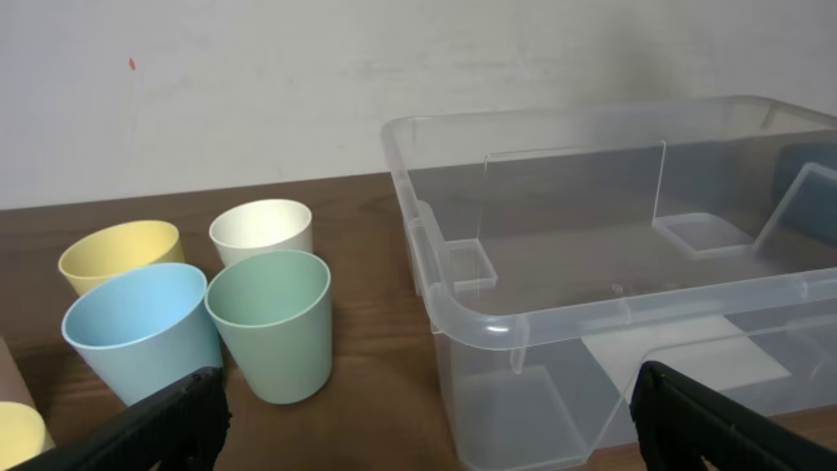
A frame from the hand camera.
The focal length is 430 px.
- Rotate the picture 270 degrees clockwise. Does the pale green cup at (268, 293) end up above or below the light blue cup at (135, 327)?
- above
- To put a marker next to the yellow cup at (135, 244) on the side farthest from the pale green cup at (268, 293), should it go on the right or left of the yellow cup at (135, 244) in the photo?
- left
- If a cursor that belongs on the light blue cup at (135, 327) sat on the white cup at (266, 226) instead, which way would it be off, right or left?
- right
- Of right or left, which half of the picture contains the part of the container at (620, 228)?
- right
